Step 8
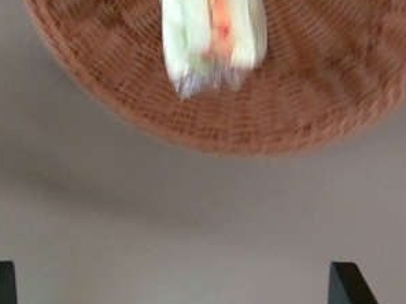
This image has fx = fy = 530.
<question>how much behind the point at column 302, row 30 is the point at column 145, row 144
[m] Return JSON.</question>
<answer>{"answer_m": 0.085}</answer>
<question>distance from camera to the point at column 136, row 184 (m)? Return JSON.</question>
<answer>{"answer_m": 0.480}</answer>
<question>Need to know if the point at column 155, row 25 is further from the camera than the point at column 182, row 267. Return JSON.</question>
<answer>{"answer": false}</answer>
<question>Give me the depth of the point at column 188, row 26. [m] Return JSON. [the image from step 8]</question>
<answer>{"answer_m": 0.276}</answer>
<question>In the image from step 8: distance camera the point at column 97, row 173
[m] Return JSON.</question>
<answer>{"answer_m": 0.478}</answer>
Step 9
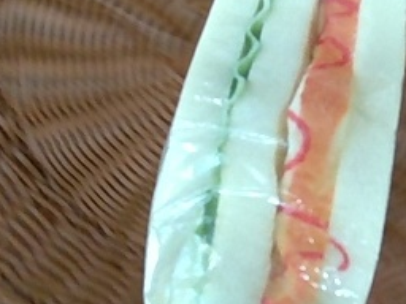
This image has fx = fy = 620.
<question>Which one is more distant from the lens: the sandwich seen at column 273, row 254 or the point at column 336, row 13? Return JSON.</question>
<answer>{"answer": "point at column 336, row 13"}</answer>
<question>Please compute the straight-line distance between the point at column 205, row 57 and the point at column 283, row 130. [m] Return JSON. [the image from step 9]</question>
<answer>{"answer_m": 0.028}</answer>
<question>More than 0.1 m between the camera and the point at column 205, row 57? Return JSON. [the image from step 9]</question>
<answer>{"answer": true}</answer>
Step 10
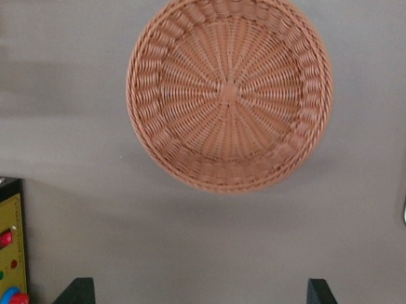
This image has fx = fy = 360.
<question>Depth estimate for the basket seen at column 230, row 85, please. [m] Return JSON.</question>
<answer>{"answer_m": 0.555}</answer>
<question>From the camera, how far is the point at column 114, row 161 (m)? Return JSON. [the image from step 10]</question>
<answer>{"answer_m": 0.613}</answer>
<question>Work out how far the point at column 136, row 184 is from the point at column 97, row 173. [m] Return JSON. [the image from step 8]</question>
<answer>{"answer_m": 0.035}</answer>
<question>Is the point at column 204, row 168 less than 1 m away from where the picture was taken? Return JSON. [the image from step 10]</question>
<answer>{"answer": true}</answer>
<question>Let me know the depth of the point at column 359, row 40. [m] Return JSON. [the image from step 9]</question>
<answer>{"answer_m": 0.146}</answer>
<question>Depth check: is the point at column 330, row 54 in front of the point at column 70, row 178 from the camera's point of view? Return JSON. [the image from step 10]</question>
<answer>{"answer": true}</answer>
